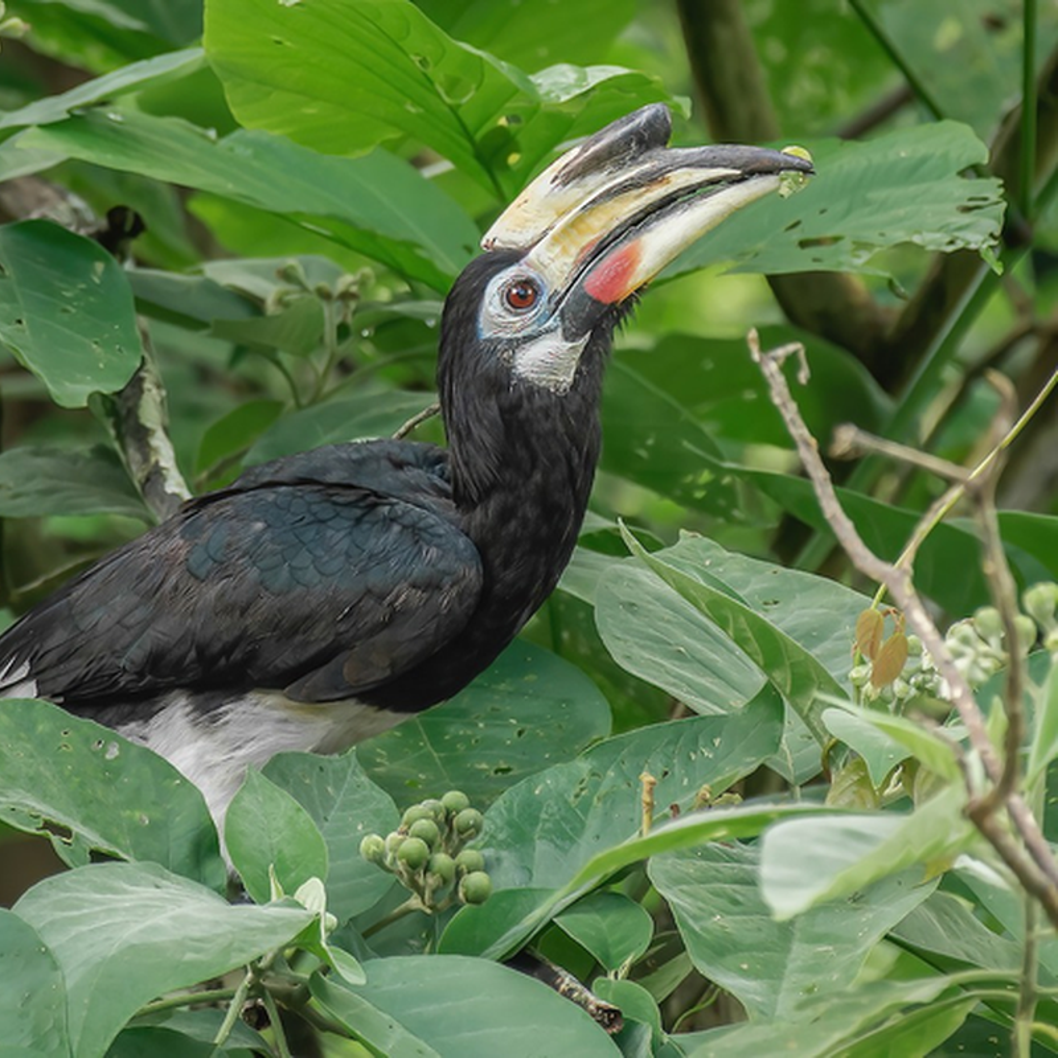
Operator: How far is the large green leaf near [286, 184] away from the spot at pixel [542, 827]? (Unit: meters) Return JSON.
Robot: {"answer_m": 0.344}
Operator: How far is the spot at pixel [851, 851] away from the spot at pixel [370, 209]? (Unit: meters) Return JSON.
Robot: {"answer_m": 0.537}
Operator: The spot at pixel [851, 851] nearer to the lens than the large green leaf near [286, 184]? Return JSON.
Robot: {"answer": true}
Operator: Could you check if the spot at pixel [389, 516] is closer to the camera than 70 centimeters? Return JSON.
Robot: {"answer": false}
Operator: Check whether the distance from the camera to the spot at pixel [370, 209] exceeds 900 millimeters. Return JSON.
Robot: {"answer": true}
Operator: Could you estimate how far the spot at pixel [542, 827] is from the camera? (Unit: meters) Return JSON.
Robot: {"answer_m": 0.861}
